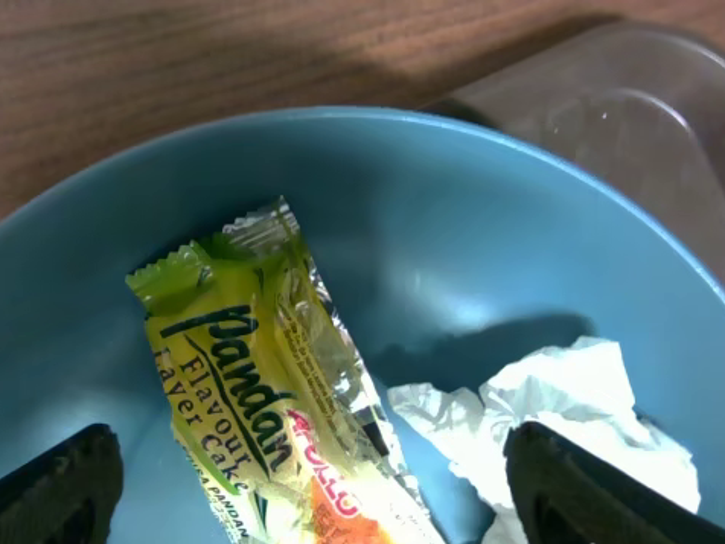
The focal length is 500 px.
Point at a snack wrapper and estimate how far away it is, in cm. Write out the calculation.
Position in the image: (282, 428)
Endpoints: (188, 454), (366, 370)
Span in the image = sqrt((366 - 188)^2 + (454 - 370)^2) = 197 px
True span ≈ 4.6 cm
Distance = focal length * true span / span in the image = 500 * 4.6 / 197 = 11.7 cm
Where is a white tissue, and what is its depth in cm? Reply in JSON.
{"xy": [562, 389], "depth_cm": 12.2}
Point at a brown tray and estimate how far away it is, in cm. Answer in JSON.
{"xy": [631, 99], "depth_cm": 15.8}
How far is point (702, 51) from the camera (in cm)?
15.9
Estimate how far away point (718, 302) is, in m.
0.103
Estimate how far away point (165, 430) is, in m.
0.129
